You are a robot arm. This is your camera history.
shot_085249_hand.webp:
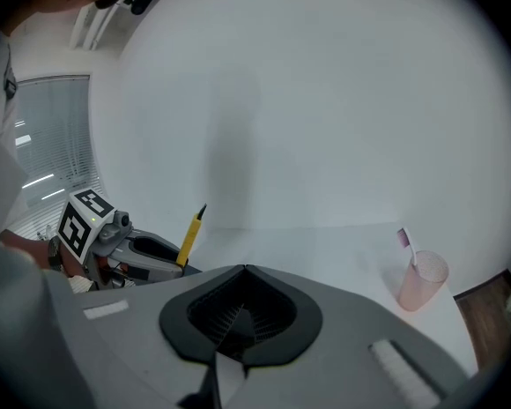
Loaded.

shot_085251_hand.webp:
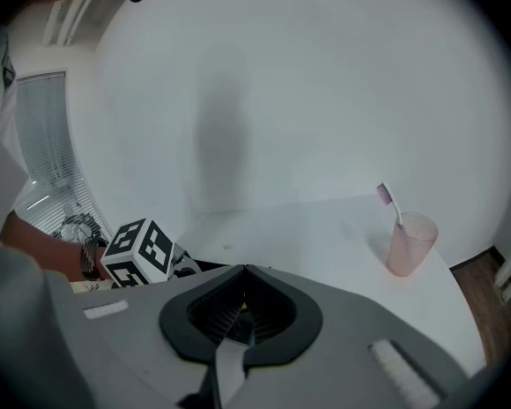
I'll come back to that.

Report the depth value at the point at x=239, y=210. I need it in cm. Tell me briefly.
The point at x=239, y=210 sits about 57.2 centimetres away.

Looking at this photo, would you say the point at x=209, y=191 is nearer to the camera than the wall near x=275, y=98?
no

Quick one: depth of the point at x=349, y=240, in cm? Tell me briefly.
Depth: 28.2 centimetres.

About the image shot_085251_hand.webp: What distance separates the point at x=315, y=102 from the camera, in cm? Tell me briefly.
Its depth is about 31.4 centimetres.

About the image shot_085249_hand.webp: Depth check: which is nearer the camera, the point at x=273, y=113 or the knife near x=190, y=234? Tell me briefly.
the knife near x=190, y=234

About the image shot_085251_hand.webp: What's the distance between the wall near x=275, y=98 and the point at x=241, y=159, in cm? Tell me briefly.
23.1 centimetres or so.

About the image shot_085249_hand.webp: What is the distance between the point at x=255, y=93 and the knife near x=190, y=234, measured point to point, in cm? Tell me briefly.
approx 45.3 centimetres

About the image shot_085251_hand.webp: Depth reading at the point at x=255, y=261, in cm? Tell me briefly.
About 31.6 centimetres.

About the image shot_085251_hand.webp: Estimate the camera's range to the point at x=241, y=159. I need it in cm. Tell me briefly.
46.4 centimetres.

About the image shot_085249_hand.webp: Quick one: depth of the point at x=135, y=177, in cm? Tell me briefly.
The depth is 69.1 centimetres.

